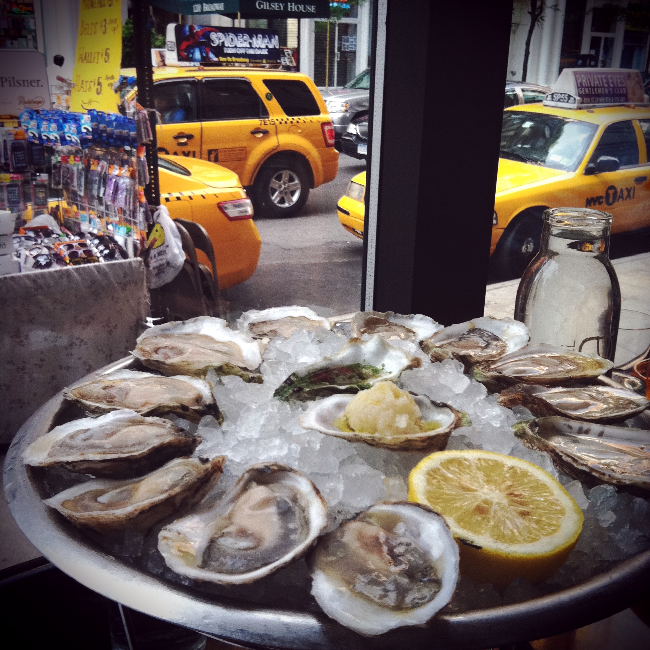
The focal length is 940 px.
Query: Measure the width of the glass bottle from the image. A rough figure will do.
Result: 0.10 m
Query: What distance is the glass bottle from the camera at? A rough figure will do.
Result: 0.94 m
